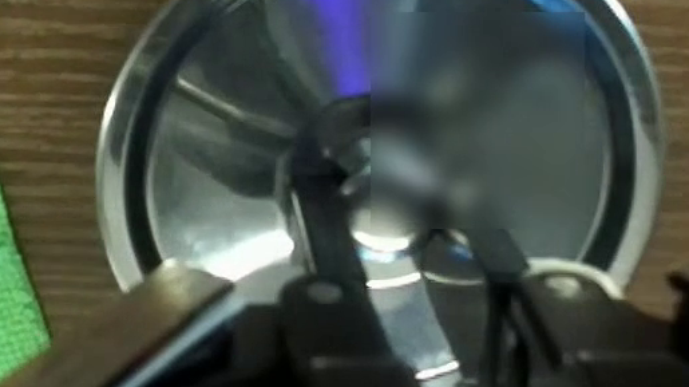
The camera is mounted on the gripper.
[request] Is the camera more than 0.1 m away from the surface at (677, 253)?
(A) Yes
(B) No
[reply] A
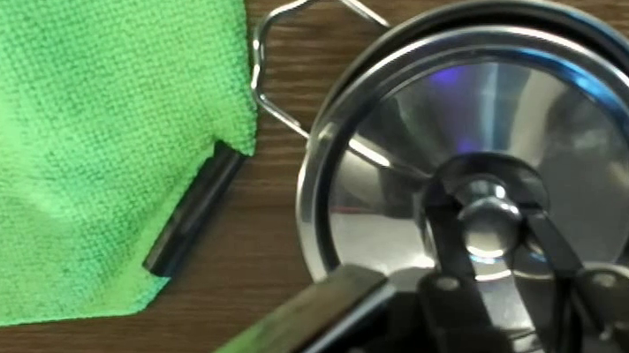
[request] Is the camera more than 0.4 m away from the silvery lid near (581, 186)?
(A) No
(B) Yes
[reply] A
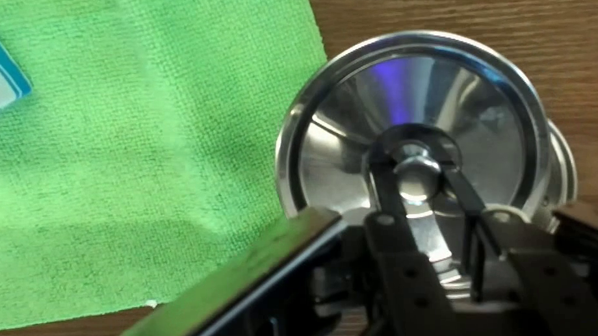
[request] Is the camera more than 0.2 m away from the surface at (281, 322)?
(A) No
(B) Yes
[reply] A
